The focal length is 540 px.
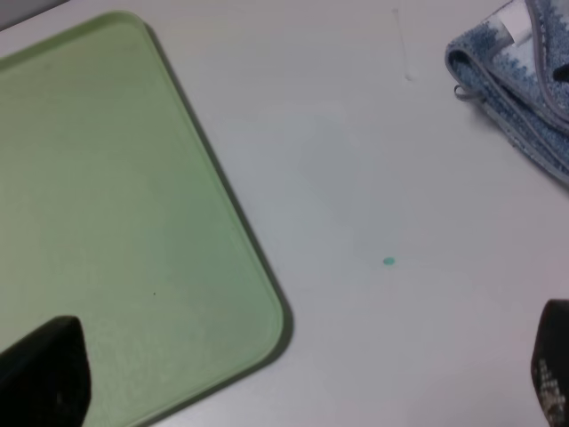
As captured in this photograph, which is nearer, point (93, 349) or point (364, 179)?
point (93, 349)

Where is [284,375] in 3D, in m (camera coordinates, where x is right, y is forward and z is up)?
(-0.003, 0.394, -0.116)

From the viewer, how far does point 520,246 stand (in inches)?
16.13

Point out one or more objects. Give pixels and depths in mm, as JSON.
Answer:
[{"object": "tray", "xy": [107, 223], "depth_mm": 457}, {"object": "towel", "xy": [524, 98], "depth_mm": 411}]

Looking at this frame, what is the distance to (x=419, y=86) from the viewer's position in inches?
18.69

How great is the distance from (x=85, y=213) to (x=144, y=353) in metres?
0.136

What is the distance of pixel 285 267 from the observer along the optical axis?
426mm

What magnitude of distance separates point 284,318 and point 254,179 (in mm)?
123

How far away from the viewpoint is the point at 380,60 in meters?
0.491

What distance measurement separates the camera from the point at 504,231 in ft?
1.363

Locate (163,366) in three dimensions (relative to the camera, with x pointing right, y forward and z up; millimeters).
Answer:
(-95, 405, -112)

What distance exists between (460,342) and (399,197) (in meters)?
0.121

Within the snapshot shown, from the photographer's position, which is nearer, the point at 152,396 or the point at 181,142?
the point at 152,396

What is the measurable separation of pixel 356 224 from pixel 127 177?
20.3cm

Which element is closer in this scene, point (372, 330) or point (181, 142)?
point (372, 330)

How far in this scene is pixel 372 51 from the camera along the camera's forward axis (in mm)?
497

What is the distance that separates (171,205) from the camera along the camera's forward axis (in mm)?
457

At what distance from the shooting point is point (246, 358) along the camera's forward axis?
40.0cm
